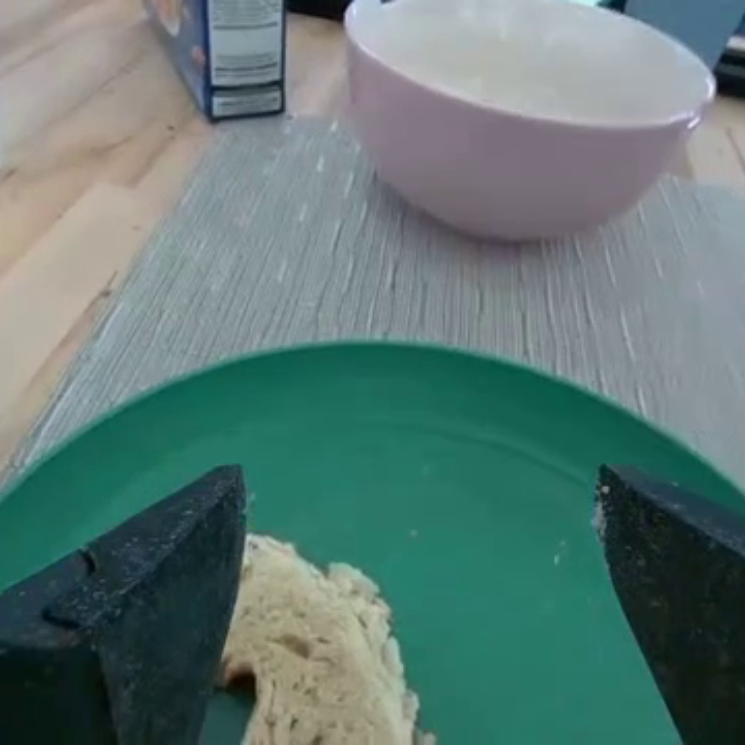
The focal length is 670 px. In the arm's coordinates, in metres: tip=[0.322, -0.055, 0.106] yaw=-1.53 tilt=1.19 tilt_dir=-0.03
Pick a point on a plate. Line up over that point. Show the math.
Plate: at (524, 497)
Going straight down, the gripper lands at: (354, 693)
Offset right in the image ≈ 0.061 m
Offset up in the image ≈ 0.078 m
Image right, in the arm's axes = (cos(yaw), sin(yaw)) = (cos(-1.53), sin(-1.53)) = (0.041, -0.999)
Image up, in the arm's axes = (-sin(yaw), cos(yaw)) = (0.999, 0.041)
Move = offset right × image right + offset up × image up = 0.061 × (0.041, -0.999) + 0.078 × (0.999, 0.041) = (0.080, -0.058) m
Target = tip + move = (0.322, -0.055) + (0.080, -0.058) = (0.402, -0.113) m
Length of the move = √(0.080² + (-0.058)²) = 0.099 m
Lined up already (within 0.02 m)? 0.099 ≥ 0.02, so no
